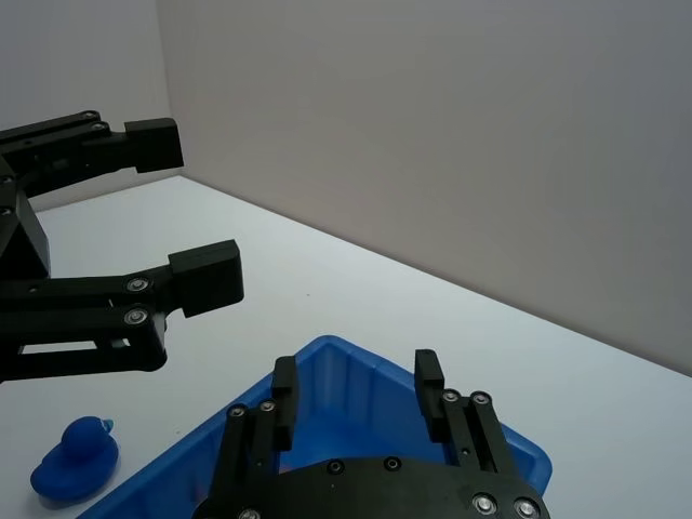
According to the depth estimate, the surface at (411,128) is 0.506m from the camera.
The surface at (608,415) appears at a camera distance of 0.370m.
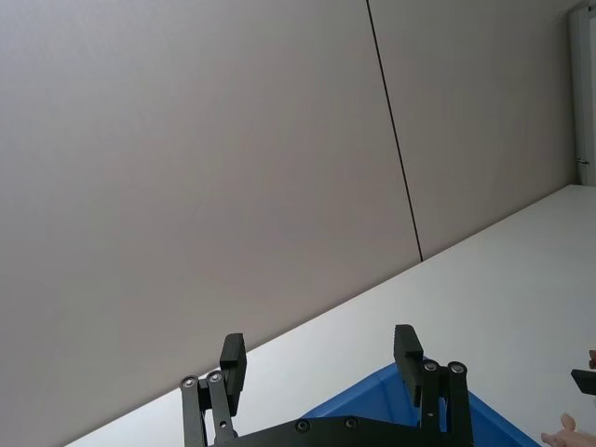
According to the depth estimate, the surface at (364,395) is 0.340m from the camera.
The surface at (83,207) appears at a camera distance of 0.453m.
